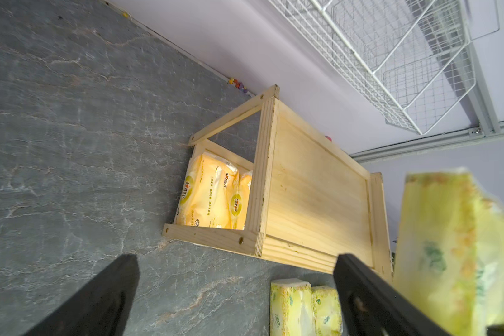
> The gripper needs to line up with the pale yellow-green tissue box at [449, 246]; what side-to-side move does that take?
Right 0.144 m.
